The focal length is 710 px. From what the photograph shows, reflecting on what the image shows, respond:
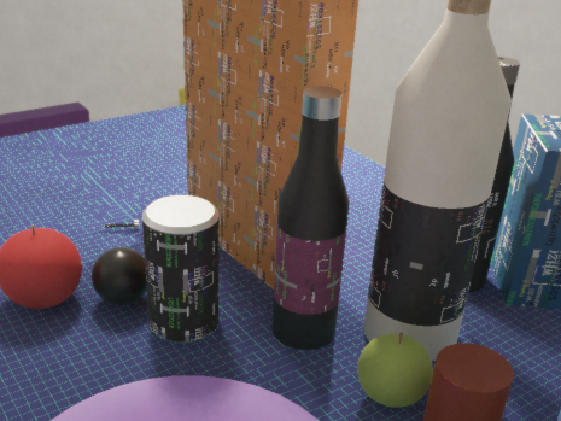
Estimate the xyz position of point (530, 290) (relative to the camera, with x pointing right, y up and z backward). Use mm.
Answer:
(248, -80, -712)

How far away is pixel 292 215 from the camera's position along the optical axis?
1.921ft

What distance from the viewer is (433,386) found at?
52.1 cm

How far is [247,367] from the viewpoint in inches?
24.31

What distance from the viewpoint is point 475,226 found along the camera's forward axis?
22.99 inches

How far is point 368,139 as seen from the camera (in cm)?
290.1

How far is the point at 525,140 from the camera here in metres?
0.708

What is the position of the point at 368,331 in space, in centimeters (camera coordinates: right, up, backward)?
(8.2, -11.2, -65.8)

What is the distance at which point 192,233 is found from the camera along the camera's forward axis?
58.7 cm

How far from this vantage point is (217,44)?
0.696 m

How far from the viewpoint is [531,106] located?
2.731 metres

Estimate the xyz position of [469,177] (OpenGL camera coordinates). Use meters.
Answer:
(0.145, 0.024, -0.554)

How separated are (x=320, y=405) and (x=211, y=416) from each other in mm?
92
